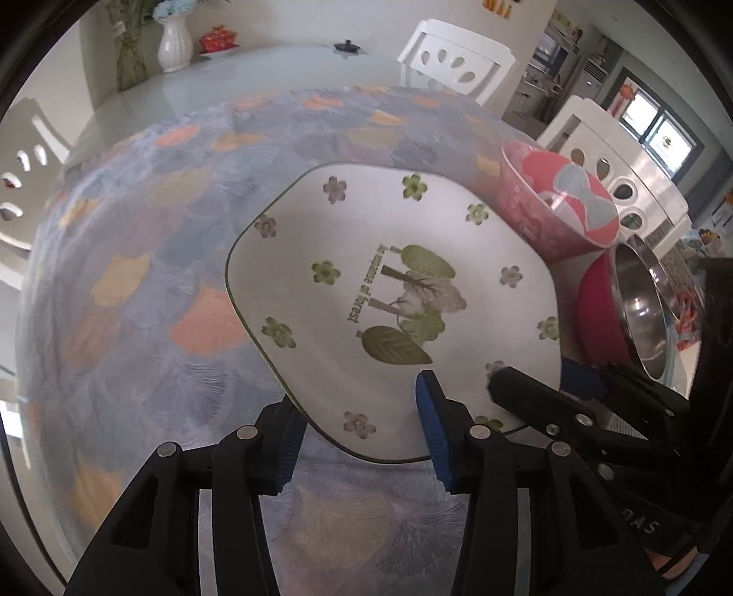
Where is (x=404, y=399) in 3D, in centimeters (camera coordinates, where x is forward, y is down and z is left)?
(12.9, 4.5, -1.9)

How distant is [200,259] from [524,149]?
0.299m

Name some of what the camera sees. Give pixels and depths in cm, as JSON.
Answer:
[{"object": "white floral plate", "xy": [389, 294], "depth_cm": 15.7}]

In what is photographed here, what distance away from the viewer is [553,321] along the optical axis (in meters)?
0.145

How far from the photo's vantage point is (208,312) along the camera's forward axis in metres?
0.143

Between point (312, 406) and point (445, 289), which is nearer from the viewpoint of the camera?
point (312, 406)

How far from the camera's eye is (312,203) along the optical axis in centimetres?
14.7

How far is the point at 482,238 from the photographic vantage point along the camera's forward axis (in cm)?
18.1

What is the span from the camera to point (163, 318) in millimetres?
134

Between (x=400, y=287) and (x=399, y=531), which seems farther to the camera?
(x=400, y=287)

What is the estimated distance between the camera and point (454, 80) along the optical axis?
21.10 inches

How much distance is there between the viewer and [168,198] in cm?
17.7

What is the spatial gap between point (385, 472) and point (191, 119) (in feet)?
1.333

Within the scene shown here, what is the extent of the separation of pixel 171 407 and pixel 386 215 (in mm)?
169

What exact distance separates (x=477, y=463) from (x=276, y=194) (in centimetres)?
20.6

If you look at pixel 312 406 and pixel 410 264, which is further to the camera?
pixel 410 264

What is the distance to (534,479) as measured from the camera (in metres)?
0.059

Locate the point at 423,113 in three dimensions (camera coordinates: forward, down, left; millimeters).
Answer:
(337, -282, -86)
